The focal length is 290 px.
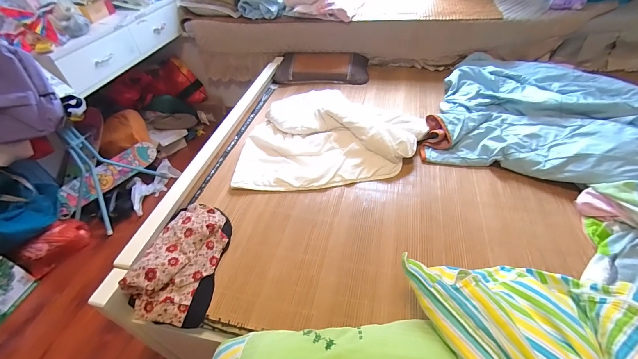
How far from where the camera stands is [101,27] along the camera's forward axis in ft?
4.48

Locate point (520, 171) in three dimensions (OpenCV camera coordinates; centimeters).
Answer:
(70.2, -2.8, 101.8)

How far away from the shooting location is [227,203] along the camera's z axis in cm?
100.7

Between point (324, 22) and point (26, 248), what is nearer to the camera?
point (26, 248)

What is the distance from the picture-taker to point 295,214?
957mm

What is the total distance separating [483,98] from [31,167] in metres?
2.07

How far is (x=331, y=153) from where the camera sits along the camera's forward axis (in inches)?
43.09

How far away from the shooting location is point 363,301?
2.411 feet

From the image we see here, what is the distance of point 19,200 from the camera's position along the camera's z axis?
1.28 meters

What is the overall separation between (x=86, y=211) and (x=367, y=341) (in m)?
1.57

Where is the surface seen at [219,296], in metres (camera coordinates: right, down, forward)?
(-0.262, 0.310, 0.772)

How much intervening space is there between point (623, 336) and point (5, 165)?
1.97 metres

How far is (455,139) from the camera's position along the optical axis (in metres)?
1.10

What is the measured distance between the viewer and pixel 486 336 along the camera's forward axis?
0.50 metres

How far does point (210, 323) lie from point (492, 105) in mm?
1296

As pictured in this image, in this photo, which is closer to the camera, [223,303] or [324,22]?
[223,303]

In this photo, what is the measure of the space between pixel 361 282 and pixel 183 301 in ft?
1.51

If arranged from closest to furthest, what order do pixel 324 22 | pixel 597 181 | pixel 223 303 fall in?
pixel 223 303 < pixel 597 181 < pixel 324 22

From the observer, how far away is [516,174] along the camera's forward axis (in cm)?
102.9

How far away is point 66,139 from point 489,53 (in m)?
2.15

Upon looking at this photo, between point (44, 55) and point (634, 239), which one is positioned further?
point (44, 55)

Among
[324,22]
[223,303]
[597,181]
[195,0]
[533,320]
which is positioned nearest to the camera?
[533,320]

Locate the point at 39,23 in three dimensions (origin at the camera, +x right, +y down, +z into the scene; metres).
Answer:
(-1.146, -0.639, 1.199)
